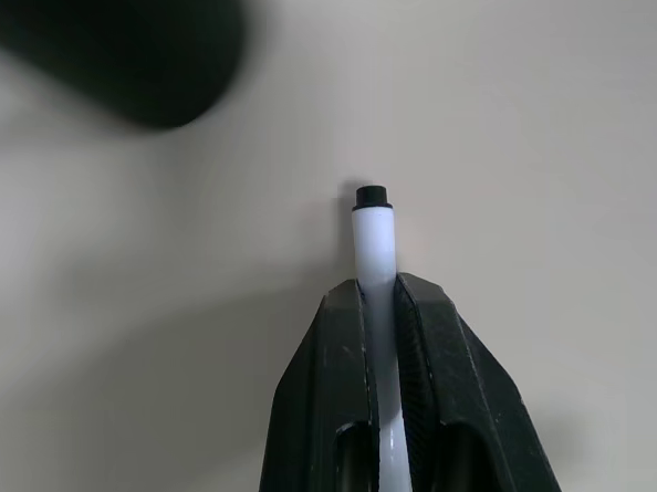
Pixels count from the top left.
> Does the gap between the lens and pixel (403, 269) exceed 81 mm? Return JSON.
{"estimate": true}
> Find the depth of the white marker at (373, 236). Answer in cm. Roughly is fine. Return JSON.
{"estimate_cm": 10}
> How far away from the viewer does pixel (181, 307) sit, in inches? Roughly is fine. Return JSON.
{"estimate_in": 4}
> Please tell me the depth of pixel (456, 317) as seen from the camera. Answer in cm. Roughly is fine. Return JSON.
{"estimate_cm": 7}
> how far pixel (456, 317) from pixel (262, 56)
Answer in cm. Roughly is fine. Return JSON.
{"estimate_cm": 9}
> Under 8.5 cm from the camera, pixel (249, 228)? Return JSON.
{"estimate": false}
